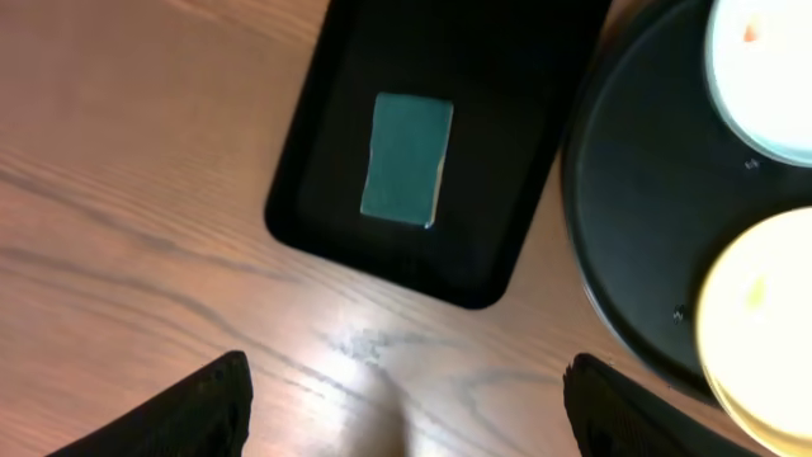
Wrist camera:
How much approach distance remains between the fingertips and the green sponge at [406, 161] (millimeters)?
236
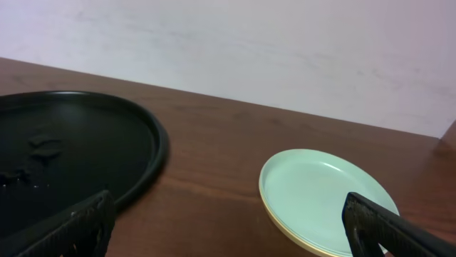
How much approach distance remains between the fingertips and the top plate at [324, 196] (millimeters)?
203
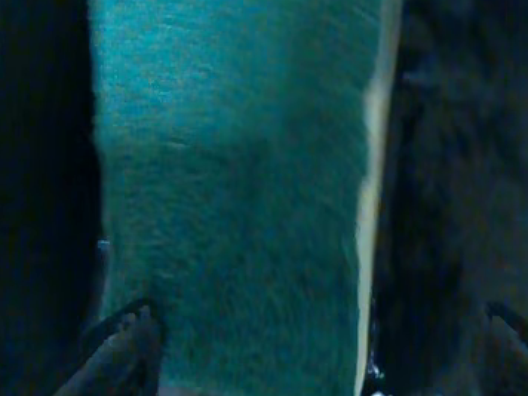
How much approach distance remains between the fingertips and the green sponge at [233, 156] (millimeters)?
11
